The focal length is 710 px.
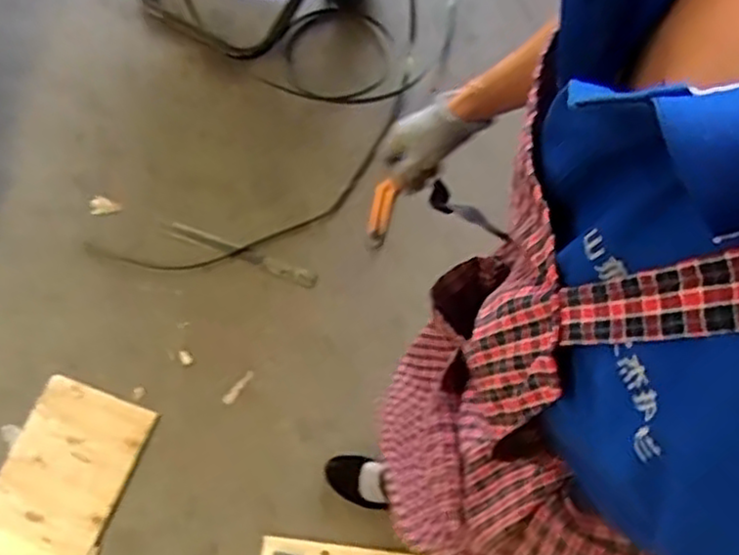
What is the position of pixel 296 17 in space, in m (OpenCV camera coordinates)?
(-0.186, -0.666, 1.825)

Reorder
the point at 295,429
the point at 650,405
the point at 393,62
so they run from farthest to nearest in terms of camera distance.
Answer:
the point at 393,62, the point at 295,429, the point at 650,405

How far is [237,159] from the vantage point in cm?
167.0

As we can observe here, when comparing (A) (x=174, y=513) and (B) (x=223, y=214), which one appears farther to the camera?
(B) (x=223, y=214)

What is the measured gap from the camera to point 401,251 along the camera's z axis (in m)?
1.598

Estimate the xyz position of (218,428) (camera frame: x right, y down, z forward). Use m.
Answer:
(-0.310, 0.310, 1.465)

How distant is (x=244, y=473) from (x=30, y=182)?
79.8 centimetres

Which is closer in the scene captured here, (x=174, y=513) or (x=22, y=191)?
(x=174, y=513)

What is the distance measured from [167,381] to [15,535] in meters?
0.393

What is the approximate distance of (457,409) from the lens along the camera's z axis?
1.854 feet

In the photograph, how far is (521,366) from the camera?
12.58 inches

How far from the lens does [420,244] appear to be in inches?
62.80

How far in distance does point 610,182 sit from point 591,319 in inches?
1.95

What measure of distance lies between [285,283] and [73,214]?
0.491 meters

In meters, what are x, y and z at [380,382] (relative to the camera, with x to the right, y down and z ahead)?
(0.024, 0.223, 1.516)

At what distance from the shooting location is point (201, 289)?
1.544 m

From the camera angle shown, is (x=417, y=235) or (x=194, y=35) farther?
(x=194, y=35)

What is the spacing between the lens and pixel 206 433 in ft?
4.780

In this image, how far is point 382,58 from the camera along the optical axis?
5.768ft

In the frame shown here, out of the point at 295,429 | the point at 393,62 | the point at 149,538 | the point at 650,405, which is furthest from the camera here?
the point at 393,62

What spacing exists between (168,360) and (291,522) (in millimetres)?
418

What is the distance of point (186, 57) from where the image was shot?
1.783m

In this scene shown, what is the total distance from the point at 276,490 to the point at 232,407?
191 mm
